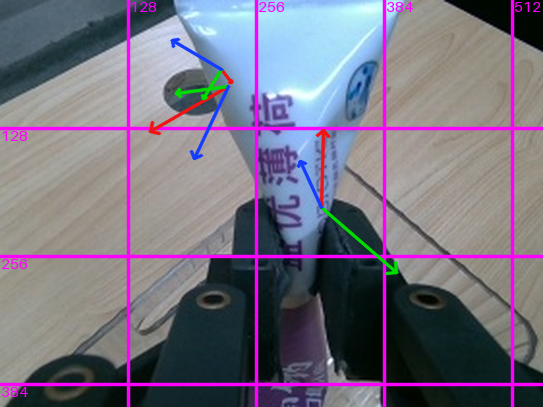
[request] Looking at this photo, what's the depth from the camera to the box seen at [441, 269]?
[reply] approximately 25.0 cm
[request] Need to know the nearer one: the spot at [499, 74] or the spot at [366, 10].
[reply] the spot at [366, 10]
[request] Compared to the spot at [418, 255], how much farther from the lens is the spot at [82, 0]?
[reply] approximately 107.1 cm
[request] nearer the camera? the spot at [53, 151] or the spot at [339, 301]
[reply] the spot at [339, 301]
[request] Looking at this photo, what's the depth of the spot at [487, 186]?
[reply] approximately 28.4 cm
